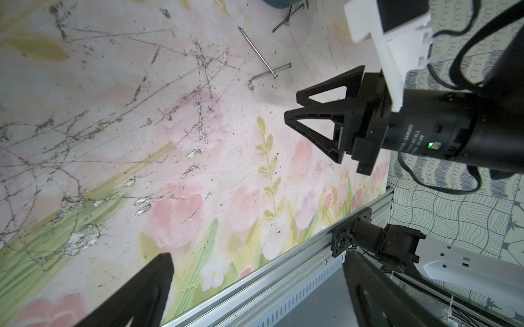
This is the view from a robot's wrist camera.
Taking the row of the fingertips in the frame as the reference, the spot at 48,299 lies below it.
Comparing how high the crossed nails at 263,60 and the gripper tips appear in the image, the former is higher.
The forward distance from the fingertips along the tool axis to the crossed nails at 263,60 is 21.4cm.
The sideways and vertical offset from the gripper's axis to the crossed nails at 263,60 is 0.8cm right and 8.7cm up.
